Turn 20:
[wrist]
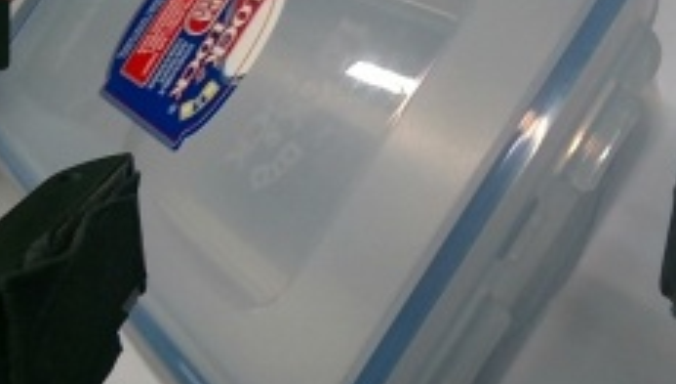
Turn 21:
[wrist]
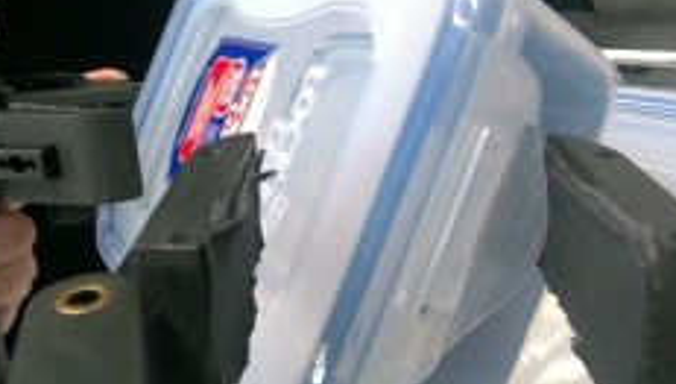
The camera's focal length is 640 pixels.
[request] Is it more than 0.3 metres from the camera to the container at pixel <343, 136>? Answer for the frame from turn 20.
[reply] Nope.
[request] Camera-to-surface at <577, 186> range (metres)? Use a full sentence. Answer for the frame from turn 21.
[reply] The depth of the surface at <577, 186> is 0.090 metres.
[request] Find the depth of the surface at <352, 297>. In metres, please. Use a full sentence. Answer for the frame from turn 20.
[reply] The distance between the lens and the surface at <352, 297> is 0.114 metres.
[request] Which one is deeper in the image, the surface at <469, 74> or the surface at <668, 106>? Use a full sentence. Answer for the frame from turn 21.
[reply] Comparing how far the surface at <668, 106> and the surface at <469, 74> are from the camera, the farther is the surface at <668, 106>.
